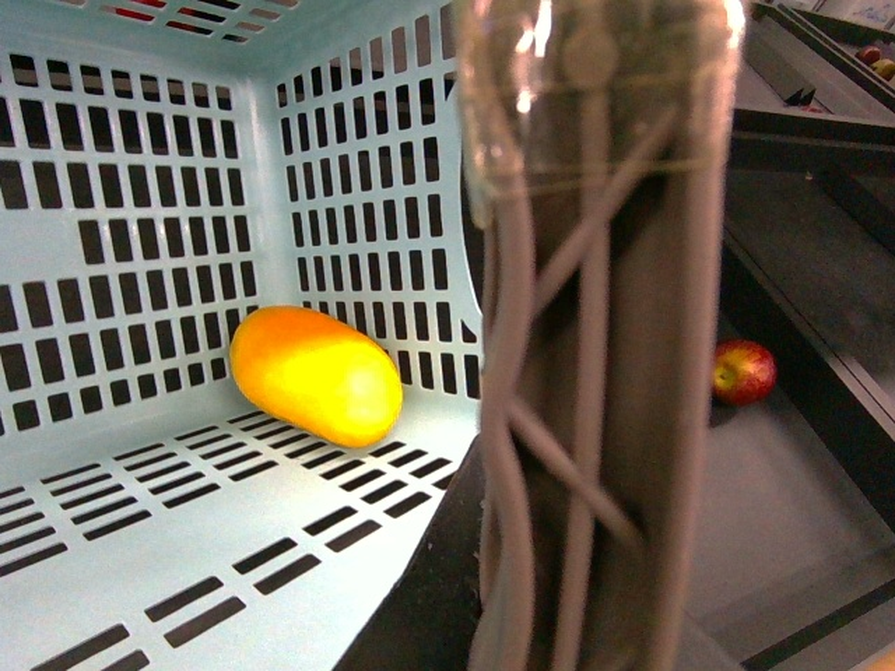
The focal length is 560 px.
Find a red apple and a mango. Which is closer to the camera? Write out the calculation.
Red apple: pixel (743, 372), depth ≈ 68.0 cm
Mango: pixel (315, 375), depth ≈ 29.3 cm
Compare the depths: 29.3 < 68.0
Answer: mango
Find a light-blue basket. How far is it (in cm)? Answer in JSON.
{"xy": [125, 280], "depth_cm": 29.4}
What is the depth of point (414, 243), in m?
0.294
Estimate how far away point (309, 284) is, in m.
0.346
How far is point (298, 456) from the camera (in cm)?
29.0
